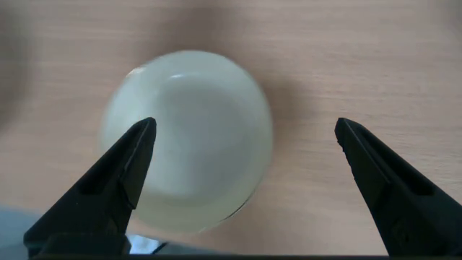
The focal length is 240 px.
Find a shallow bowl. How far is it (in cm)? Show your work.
Pixel: (189, 137)
Edges: (150, 60), (229, 216)
Size in pixels = sqrt((229 - 150)^2 + (216 - 60)^2) = 175 px
Actual size: about 15.1 cm
Distance from the camera = focal length * actual size / size in pixels = 240 * 15.1 / 175 = 20.7 cm
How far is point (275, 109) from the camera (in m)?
0.21
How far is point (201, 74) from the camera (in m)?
0.22
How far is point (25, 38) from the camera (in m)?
0.29
